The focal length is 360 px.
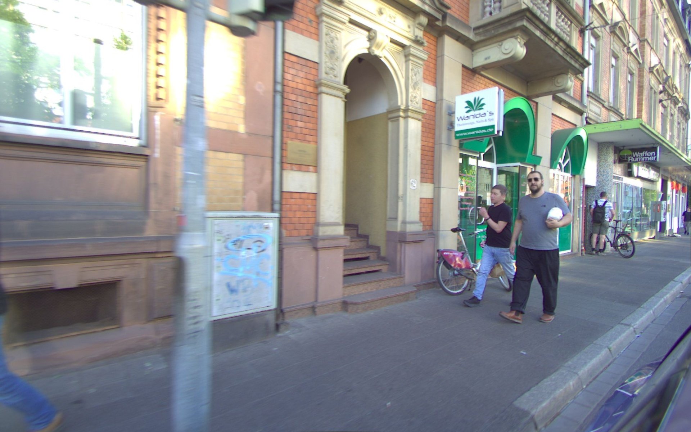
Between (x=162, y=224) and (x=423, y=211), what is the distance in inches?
160

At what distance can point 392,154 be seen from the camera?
576 cm

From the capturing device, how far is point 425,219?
609 centimetres

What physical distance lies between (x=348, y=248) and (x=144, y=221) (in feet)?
10.6

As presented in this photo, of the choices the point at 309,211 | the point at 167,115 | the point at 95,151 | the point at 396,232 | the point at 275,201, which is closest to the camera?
the point at 95,151

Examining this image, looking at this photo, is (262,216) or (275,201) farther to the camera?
(275,201)

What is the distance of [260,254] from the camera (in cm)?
363

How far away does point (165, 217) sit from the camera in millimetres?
3447

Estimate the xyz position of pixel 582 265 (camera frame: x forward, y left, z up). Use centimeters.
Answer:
(875, -592, -127)

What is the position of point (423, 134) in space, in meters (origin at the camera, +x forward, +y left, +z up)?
(5.95, -1.37, 1.25)

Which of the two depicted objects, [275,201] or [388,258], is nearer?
[275,201]

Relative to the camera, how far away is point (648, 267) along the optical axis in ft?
29.0

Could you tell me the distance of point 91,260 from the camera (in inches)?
120

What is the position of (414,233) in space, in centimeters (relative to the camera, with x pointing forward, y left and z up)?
(564, -117, -33)

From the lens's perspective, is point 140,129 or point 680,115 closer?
point 140,129

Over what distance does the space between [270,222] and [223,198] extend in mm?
580

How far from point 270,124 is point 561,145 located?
8203mm

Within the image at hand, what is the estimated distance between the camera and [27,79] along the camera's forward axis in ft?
9.91

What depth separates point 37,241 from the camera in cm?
278

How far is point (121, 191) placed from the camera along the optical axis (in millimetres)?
3328

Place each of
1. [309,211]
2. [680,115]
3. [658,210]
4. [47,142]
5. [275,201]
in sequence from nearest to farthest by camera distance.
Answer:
[47,142] → [275,201] → [309,211] → [658,210] → [680,115]

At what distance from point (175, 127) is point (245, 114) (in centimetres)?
78

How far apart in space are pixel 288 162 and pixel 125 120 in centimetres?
170
